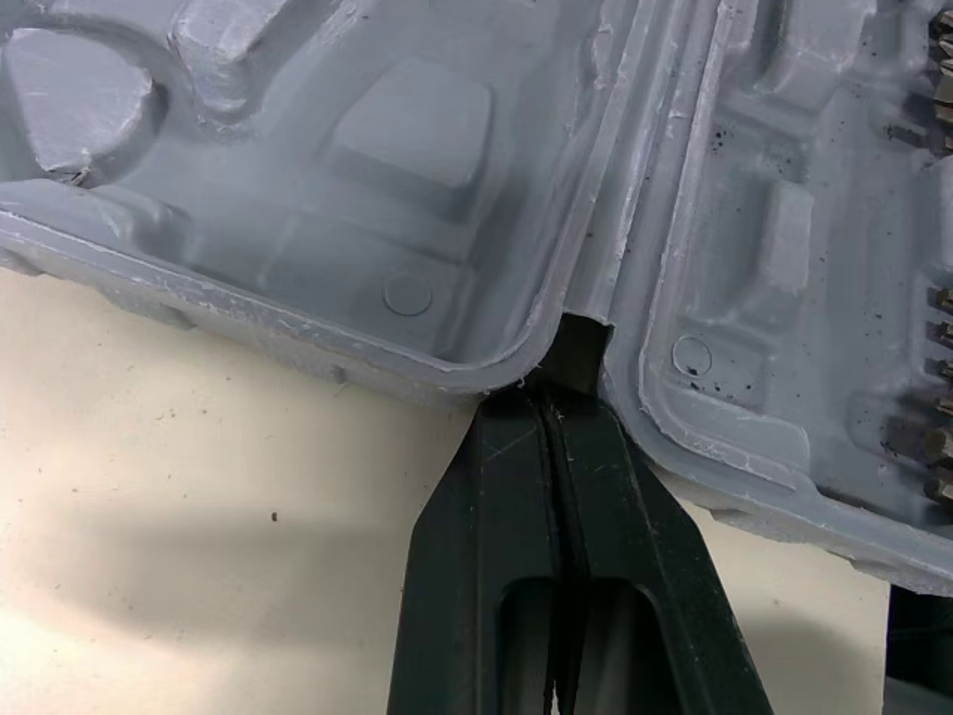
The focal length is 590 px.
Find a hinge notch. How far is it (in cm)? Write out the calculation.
Position in the image: (584, 335)
Endpoints: (561, 384), (579, 317)
Span in the image = sqrt((579 - 561)^2 + (384 - 317)^2) = 69 px
Physical span ≈ 1.1 cm
Depth = focal length * physical span / span in the image = 590 * 1.1 / 69 = 9.4 cm
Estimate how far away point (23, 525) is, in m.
0.09
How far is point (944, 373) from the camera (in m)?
0.11
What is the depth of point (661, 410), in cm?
7.9
